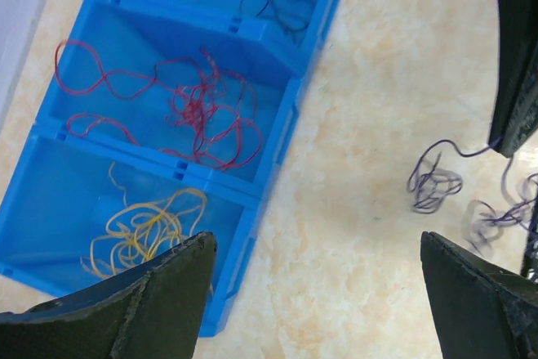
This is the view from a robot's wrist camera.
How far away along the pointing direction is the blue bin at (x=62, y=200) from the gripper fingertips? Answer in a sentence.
To be level with the blue bin at (x=62, y=200), the gripper must still advance 172 mm.
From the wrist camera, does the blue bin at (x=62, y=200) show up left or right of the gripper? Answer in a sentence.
With the gripper as reference, the blue bin at (x=62, y=200) sits to the left.
